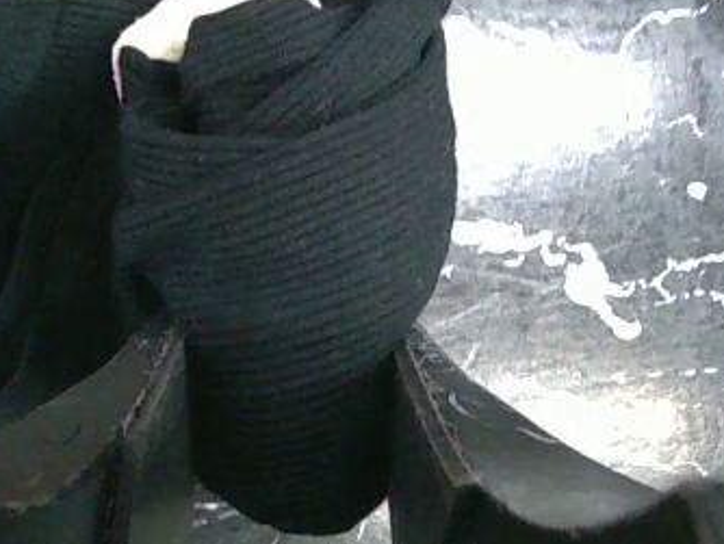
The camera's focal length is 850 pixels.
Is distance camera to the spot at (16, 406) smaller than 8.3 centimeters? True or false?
false
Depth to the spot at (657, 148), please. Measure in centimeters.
Estimated at 17.7 centimeters.
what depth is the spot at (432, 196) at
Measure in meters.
0.124 meters.
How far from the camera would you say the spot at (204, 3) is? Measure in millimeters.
123 millimeters or so.
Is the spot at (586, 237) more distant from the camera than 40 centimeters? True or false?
false
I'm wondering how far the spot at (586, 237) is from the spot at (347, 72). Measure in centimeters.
8.2 centimeters or so.
